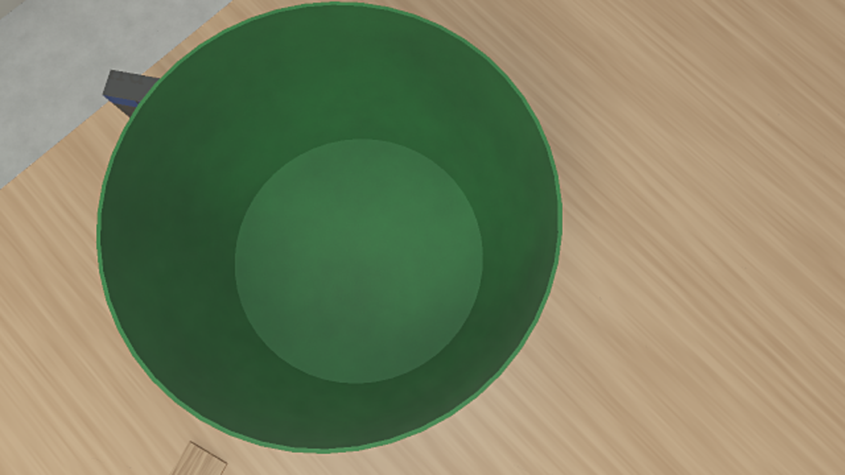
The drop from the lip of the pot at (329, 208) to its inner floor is 0.124 m.
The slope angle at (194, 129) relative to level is 83 degrees.
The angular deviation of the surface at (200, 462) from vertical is 90 degrees.
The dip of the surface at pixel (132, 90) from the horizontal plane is 0 degrees.
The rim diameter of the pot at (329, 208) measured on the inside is 0.222 m.
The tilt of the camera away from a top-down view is 12 degrees.
